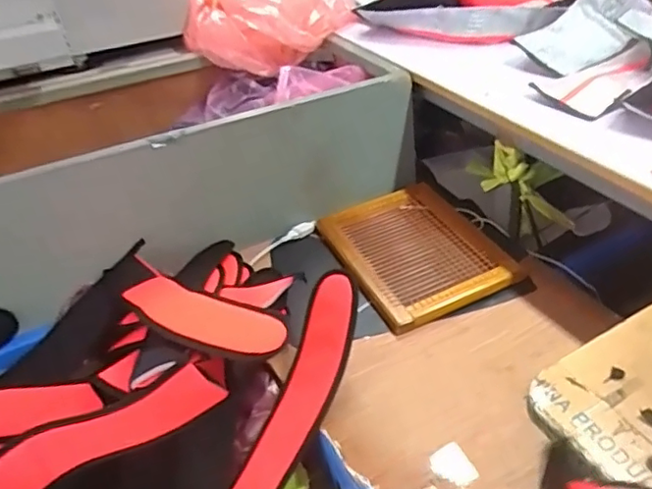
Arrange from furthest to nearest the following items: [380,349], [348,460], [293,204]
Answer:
1. [293,204]
2. [380,349]
3. [348,460]

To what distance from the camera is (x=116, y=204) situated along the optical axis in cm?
94.3

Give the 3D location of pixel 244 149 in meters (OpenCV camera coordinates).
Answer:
(-0.130, -0.155, 0.989)

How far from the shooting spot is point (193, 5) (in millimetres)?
1269

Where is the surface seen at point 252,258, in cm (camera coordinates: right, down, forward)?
(-12.1, 2.5, 103.3)

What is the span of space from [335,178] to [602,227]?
1.703ft

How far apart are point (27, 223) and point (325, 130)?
0.469 meters

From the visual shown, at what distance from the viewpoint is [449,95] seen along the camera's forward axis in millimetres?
987

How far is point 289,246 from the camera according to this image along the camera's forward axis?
1.053 meters

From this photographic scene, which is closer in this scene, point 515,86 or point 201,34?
point 515,86

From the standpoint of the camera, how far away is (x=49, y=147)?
121.3 centimetres

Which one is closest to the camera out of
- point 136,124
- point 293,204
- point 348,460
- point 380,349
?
point 348,460

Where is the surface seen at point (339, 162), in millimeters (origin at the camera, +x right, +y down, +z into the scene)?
(27, -147, 1053)

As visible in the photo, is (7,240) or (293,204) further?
(293,204)

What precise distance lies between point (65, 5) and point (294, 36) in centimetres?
47.7

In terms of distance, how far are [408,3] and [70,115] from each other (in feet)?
2.301

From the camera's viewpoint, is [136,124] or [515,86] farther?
[136,124]

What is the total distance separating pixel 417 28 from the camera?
1141mm

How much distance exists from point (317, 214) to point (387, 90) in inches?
10.10

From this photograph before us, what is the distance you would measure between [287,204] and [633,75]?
0.623 metres

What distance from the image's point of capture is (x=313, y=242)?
41.75 inches

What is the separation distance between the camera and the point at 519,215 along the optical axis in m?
0.990

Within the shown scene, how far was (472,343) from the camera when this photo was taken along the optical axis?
2.735 feet
